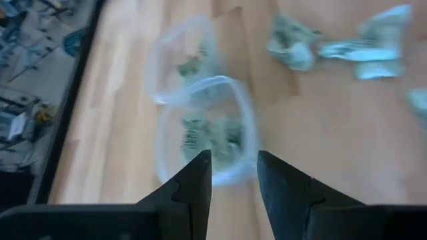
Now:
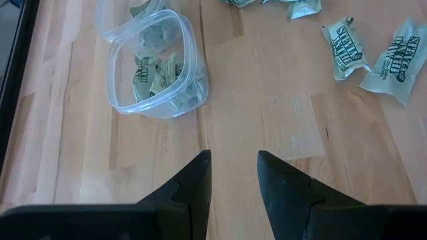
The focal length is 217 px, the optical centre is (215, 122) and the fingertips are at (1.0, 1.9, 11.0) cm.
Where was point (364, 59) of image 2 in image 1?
out of view
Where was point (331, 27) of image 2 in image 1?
[418, 94]
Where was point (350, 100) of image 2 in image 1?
out of view
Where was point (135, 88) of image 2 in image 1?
[185, 156]
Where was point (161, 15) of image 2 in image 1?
[214, 81]
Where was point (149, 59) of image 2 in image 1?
[197, 122]
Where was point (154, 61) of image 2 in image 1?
[203, 124]
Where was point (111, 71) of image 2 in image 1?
[159, 135]
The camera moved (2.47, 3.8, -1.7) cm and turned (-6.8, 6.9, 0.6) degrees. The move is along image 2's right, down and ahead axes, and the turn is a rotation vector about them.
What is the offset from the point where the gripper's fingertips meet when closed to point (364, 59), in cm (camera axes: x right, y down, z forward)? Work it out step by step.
Same point in image 1: out of view, so can't triangulate
Depth by eye ≈ 15.3 cm
Right of the camera ≈ 10.7 cm
Down from the camera ≈ -4.5 cm
From the fingertips = (right, down, depth) - fingertips = (10.7, -4.5, 15.3) - (1.0, 1.9, 11.0) = (9.7, -6.4, 4.3) cm
If I closed now, would that point be between the fingertips? no
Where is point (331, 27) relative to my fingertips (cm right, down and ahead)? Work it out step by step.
Same point in image 1: (418, 94)
Lens distortion: small
Corrected for the turn = (418, 94) rotated by (6.8, -6.9, -0.6) degrees = (377, 69)
Shift in x = 377 - 331 = 46 px
Pixels from centre = 377 - 215 = 162 px
Depth = (focal length × move right - pixels from centre × move ahead) / shift = (217 × 2.47 - 162 × (-1.7)) / 46 = (535.99 - (-275.4)) / 46 = 811.39 / 46 = 17.6 cm
Right of the camera = (x - centre x) × depth / focal length = (331 - 215) × 17.6 / 217 = 9.4 cm
Down from the camera = (y - centre y) × depth / focal length = (27 - 122) × 17.6 / 217 = -7.7 cm
From the fingertips = (right, down, depth) - fingertips = (9.4, -7.7, 17.6) - (1.0, 1.9, 11.0) = (8.4, -9.6, 6.6) cm
If I closed now, would that point be between the fingertips? no
